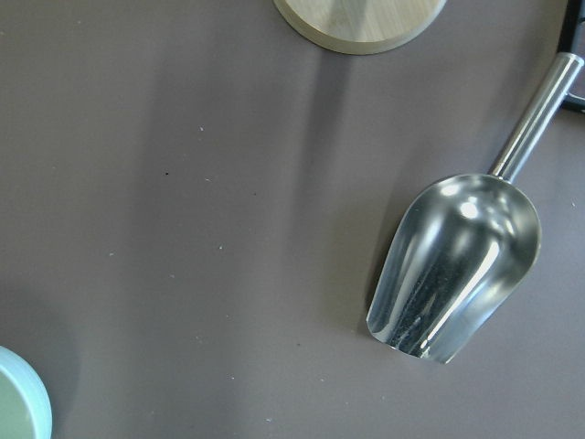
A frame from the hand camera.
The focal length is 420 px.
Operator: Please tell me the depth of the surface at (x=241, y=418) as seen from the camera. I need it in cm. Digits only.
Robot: 33.4
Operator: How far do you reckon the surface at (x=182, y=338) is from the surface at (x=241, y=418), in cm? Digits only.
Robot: 7.9
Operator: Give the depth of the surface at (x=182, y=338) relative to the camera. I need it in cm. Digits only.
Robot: 33.2
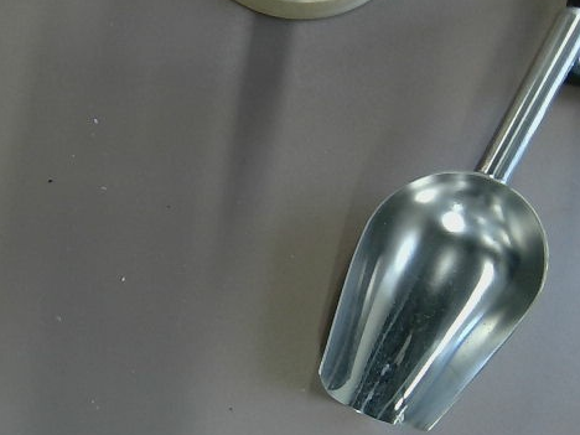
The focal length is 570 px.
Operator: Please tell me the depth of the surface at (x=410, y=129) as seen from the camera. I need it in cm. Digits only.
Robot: 35.1
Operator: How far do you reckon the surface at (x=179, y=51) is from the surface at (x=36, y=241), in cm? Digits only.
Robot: 13.9
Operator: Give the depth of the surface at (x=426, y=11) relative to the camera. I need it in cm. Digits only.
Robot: 35.7
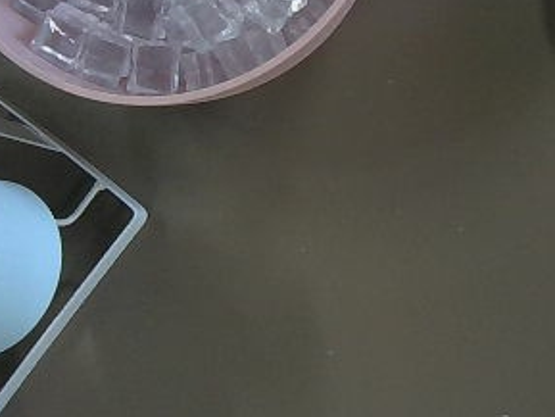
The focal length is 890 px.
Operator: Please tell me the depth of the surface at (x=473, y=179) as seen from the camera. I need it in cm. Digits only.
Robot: 43.5
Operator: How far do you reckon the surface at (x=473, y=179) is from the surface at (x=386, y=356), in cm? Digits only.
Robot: 9.7
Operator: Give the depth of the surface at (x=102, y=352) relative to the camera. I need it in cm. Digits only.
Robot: 47.4
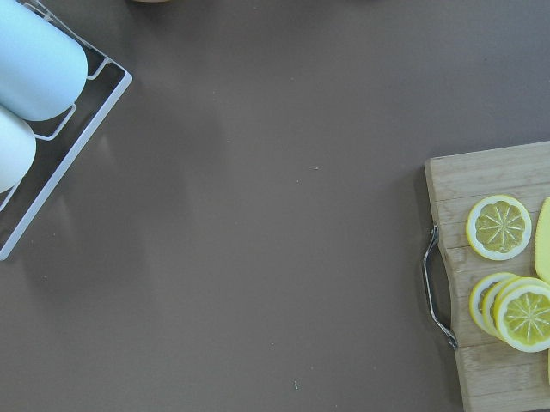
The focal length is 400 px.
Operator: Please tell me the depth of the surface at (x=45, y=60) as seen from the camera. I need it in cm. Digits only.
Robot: 28.4
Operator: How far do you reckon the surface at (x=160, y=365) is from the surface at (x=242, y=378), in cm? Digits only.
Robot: 8.1
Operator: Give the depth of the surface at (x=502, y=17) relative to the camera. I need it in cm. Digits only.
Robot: 39.2
